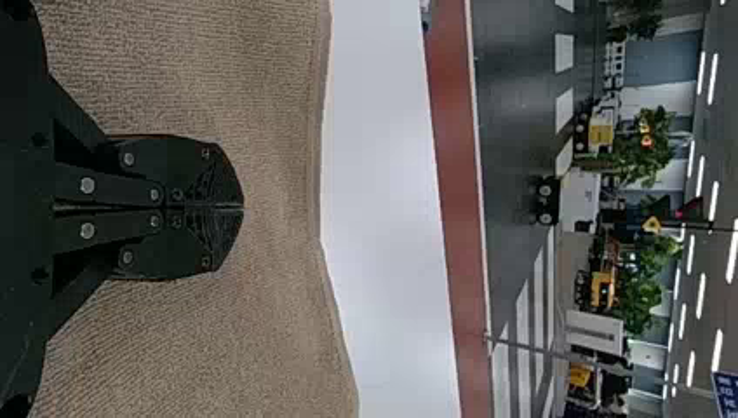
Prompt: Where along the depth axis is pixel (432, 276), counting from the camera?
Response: Approx. 45.9 centimeters

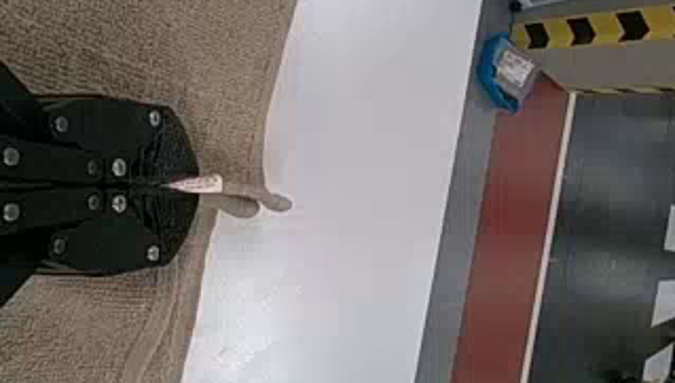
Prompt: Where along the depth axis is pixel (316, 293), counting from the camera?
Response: Approx. 30.2 centimeters

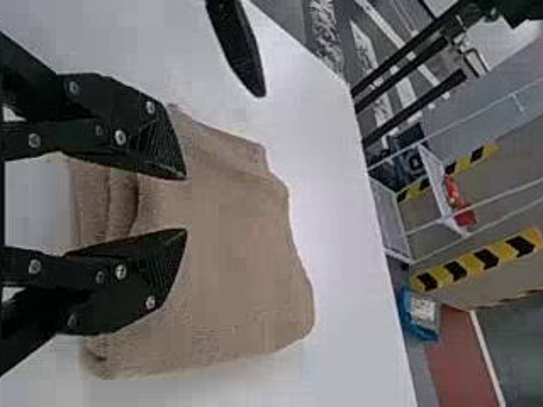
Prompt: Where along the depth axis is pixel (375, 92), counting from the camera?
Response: Approx. 234.3 centimeters

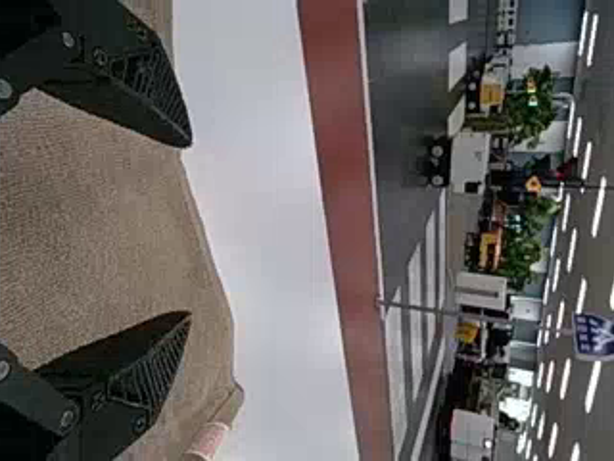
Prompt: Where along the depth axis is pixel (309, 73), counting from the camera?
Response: Approx. 217.7 centimeters

